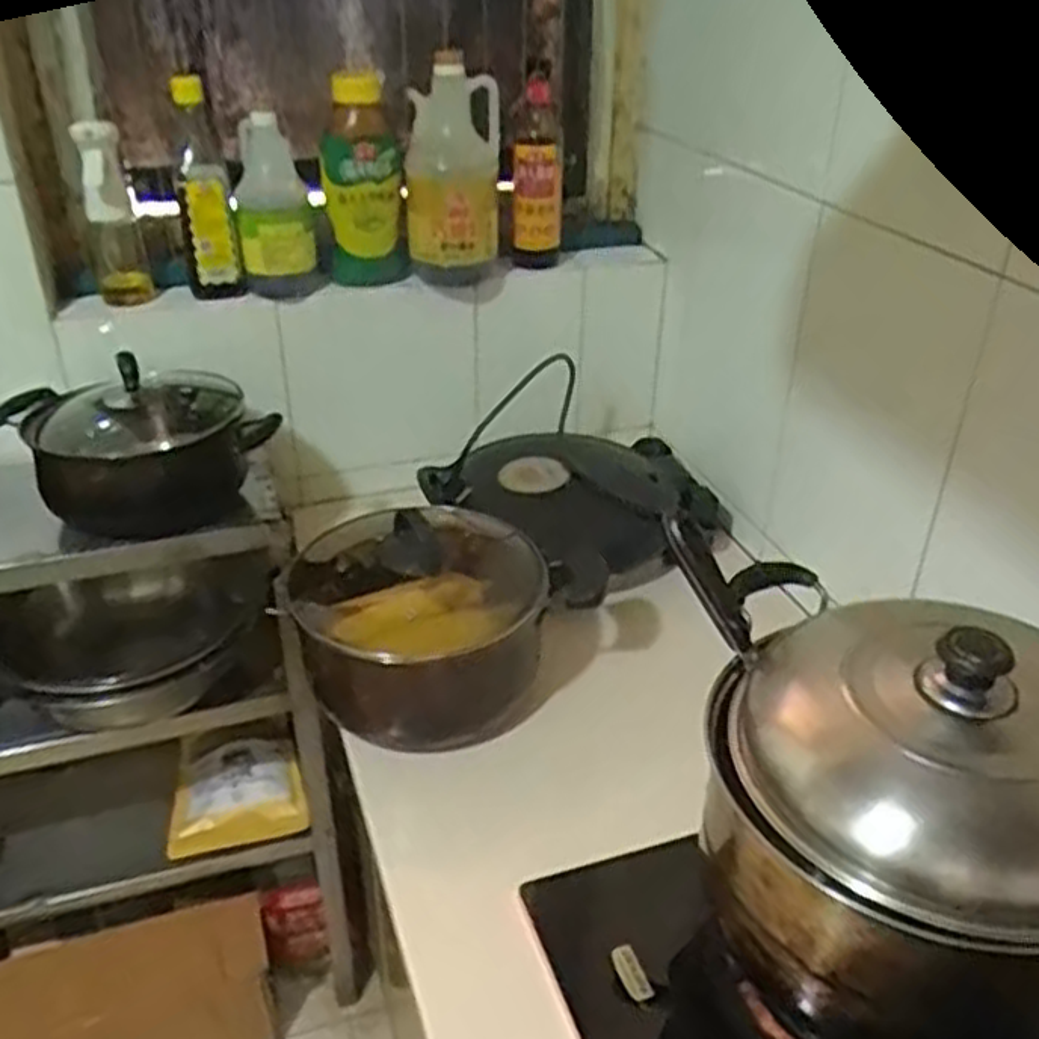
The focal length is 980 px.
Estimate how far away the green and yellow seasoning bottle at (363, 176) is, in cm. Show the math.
Endpoints: (352, 68), (372, 286)
True size ≈ 24.9 cm
Size in the image = √((372 - 352)² + (286 - 68)²) = 219 px
Depth = focal length · true size / size in the image = 980 · 24.9 / 219 = 111.4 cm
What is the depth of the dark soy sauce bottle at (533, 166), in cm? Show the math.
Endpoints: (540, 62), (540, 268)
True size ≈ 24.9 cm
Size in the image = 268 - 62 = 206 px
Depth = focal length · true size / size in the image = 980 · 24.9 / 206 = 118.5 cm
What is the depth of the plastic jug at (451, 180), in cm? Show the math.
Endpoints: (454, 50), (449, 283)
True size ≈ 26.8 cm
Size in the image = √((454 - 449)² + (283 - 50)²) = 233 px
Depth = focal length · true size / size in the image = 980 · 26.8 / 233 = 112.7 cm
